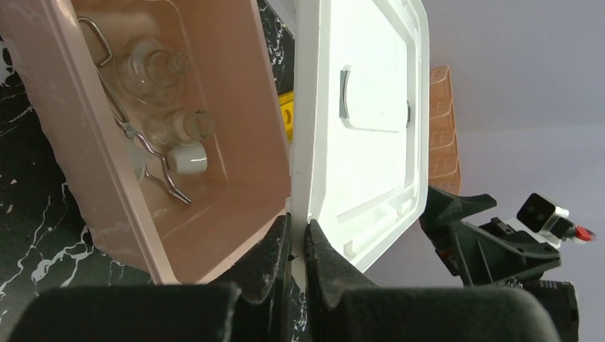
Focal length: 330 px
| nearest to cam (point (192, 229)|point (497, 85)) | Point (192, 229). |
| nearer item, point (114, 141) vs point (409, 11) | Point (114, 141). |
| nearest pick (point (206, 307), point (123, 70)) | Point (206, 307). |
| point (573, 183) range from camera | 778 millimeters. |
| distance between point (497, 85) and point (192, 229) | 773 millimeters. |
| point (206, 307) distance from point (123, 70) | 377 millimeters. |
